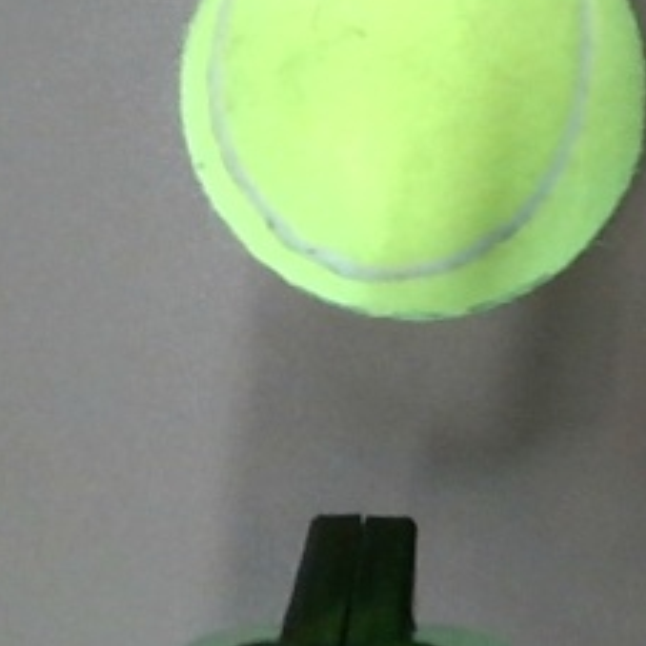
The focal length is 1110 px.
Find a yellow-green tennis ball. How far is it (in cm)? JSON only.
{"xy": [415, 78], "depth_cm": 14.8}
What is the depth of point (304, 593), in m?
0.14
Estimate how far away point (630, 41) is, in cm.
16.5
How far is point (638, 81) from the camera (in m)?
0.17
